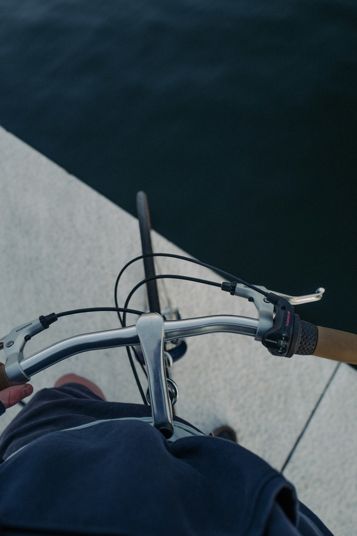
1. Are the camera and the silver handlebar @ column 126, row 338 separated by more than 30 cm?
yes
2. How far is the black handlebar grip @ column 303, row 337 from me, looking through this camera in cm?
about 53.3 cm
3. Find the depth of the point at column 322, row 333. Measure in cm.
about 54.0 cm
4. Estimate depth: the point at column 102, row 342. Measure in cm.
about 55.8 cm
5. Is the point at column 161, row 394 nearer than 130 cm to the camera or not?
yes
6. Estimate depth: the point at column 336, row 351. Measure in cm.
about 53.9 cm
